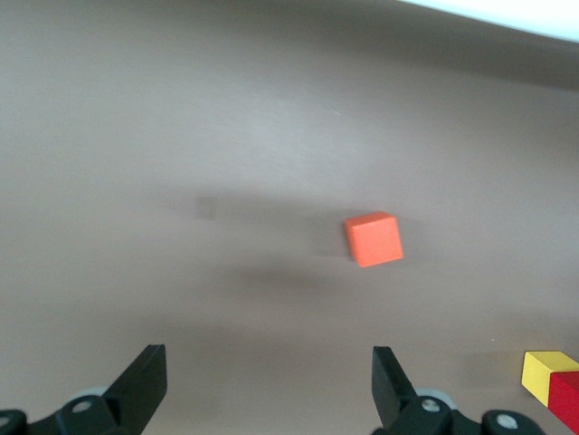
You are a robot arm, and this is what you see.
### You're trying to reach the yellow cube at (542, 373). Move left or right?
Right.

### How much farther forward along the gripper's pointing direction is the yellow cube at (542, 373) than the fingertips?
0.263m.

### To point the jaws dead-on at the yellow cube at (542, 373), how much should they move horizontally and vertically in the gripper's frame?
Right 0.325m, then down 0.153m.

